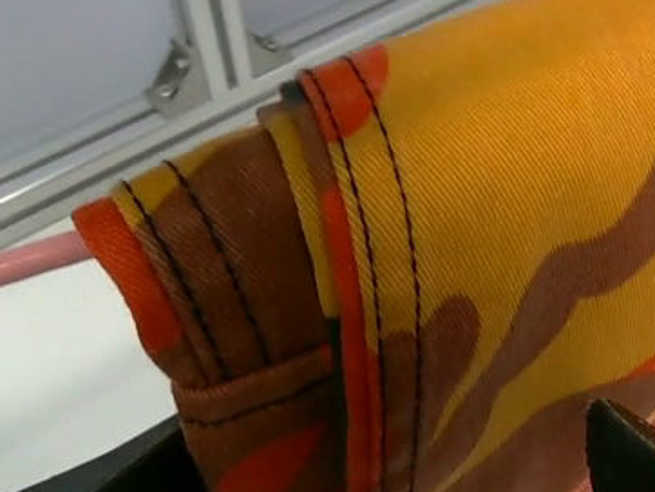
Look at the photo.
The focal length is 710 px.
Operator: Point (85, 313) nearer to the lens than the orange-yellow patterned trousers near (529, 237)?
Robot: no
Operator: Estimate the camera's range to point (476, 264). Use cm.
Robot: 10.4 cm
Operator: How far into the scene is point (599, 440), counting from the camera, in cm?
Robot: 12.8 cm
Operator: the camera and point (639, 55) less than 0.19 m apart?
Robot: yes
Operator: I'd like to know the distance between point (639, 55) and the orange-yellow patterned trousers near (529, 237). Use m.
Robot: 0.037 m
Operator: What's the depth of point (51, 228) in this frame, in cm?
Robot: 57.6 cm
